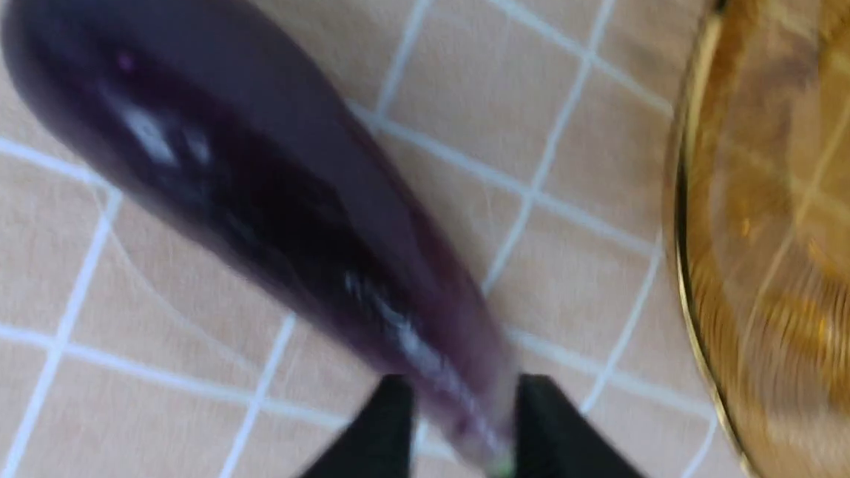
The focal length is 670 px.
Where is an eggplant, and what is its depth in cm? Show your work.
Position in the image: (259, 183)
Edge pixels: (233, 269), (354, 116)
Span in the image = √((354 - 233)² + (269 - 116)²) = 195 px
Physical span ≈ 4.1 cm
Depth = focal length · physical span / span in the image = 670 · 4.1 / 195 = 14.1 cm
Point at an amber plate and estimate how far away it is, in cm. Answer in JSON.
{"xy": [792, 206], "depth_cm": 22.3}
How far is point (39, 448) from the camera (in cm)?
15.9
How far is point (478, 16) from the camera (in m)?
0.173
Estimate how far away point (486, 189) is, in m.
0.184
